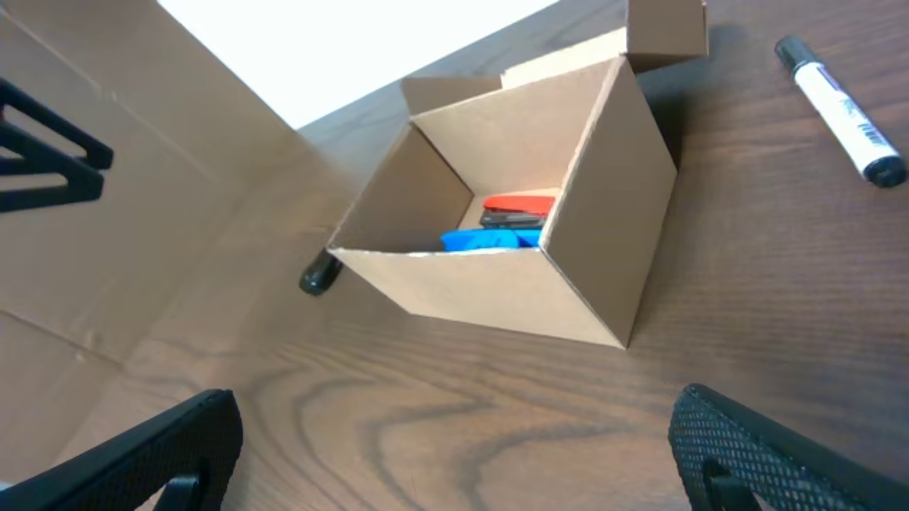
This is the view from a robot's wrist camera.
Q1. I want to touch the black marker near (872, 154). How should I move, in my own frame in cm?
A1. 20.6 cm right, then 2.2 cm up, then 15.4 cm forward

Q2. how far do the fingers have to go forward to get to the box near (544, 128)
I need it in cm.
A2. 26.0 cm

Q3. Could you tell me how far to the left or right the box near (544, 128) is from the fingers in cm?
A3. 6.5 cm right

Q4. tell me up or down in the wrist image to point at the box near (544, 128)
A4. up

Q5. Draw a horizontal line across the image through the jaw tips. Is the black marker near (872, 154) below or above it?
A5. above

